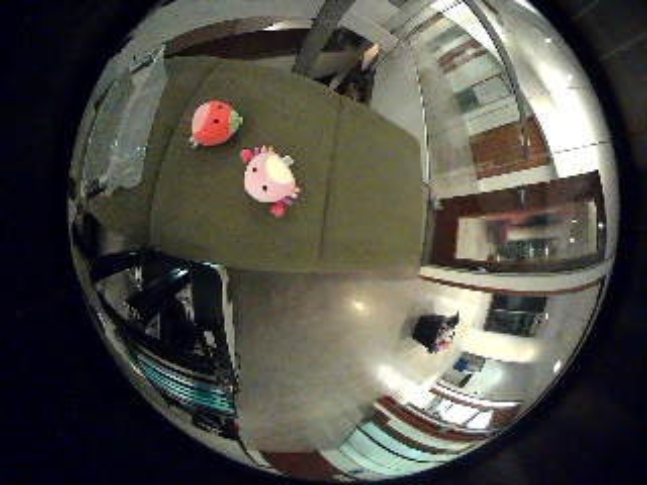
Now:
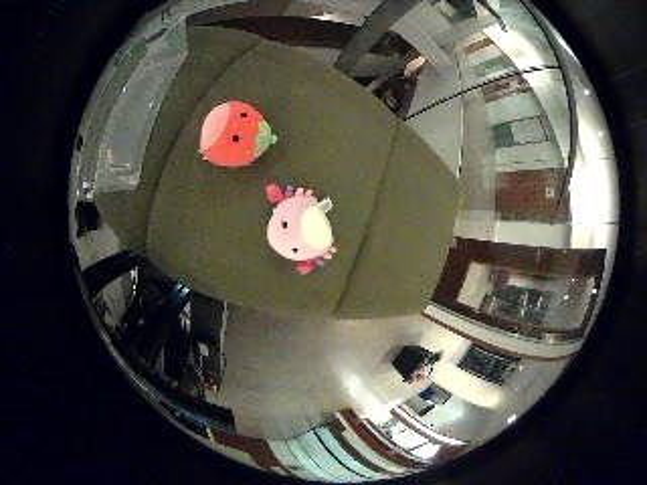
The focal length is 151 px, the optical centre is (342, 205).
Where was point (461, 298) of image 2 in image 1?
[462, 255]
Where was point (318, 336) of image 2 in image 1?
[326, 319]
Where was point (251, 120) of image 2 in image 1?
[225, 109]
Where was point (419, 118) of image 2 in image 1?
[382, 102]
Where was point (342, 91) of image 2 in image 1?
[290, 82]
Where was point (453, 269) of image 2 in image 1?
[443, 228]
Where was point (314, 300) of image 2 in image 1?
[296, 248]
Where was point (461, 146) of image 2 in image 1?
[425, 117]
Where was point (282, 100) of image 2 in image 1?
[244, 96]
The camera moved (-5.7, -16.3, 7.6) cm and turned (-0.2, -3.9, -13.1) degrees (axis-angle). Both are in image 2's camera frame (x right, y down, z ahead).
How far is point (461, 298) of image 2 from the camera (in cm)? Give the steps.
In image 1: (462, 255)
Lens distortion: too large to triangulate
Estimated depth ≈ 112.3 cm
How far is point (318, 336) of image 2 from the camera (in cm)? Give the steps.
In image 1: (326, 319)
Lens distortion: too large to triangulate
Estimated depth ≈ 83.6 cm
